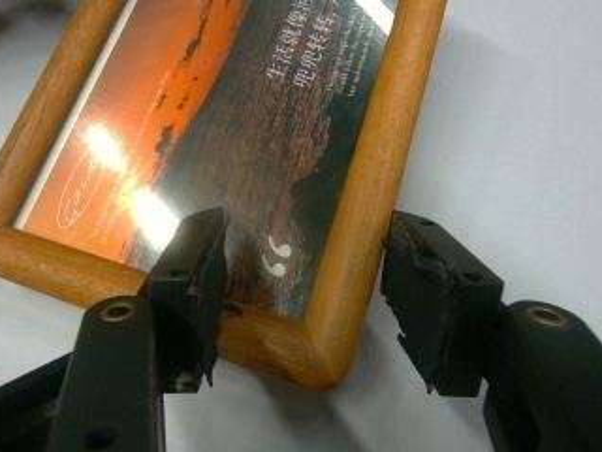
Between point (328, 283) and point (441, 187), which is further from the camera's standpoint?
point (441, 187)

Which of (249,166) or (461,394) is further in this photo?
(249,166)

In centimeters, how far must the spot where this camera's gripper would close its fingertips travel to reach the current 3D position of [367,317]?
3.3

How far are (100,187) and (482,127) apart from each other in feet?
0.47

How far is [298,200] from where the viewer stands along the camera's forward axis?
0.333 feet

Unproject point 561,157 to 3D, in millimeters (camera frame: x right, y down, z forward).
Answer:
(96, -26, 160)

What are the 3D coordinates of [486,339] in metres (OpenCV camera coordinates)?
(0.031, 0.019, 0.071)

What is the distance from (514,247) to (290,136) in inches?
3.35

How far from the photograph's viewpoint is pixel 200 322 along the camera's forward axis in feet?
0.23

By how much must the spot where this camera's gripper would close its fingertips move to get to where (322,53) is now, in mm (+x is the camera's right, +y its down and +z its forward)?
(7, -55, 4)

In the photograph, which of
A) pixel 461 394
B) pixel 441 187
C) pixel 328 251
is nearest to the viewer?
pixel 461 394

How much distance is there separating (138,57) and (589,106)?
6.85 inches

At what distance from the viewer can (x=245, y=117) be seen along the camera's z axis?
112 mm

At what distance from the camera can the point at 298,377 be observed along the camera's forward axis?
0.327 ft

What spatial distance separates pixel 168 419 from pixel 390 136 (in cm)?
9.4

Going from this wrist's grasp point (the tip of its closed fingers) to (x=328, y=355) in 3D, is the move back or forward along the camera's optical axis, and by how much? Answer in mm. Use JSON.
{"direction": "back", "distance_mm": 18}

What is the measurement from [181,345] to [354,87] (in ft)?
0.26

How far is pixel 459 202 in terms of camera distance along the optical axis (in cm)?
14.9

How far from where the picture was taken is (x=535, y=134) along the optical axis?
0.17 metres

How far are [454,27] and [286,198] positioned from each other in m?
0.15

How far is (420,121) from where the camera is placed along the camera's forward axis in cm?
16.9

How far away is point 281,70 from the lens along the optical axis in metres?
0.12

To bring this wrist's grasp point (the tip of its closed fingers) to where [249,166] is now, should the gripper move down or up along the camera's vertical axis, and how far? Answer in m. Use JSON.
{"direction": "up", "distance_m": 0.022}

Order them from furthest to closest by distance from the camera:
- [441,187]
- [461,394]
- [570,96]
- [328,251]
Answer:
[570,96], [441,187], [328,251], [461,394]

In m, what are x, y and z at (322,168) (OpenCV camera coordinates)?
(0.005, -0.014, 0.103)

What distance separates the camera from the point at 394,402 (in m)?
0.12
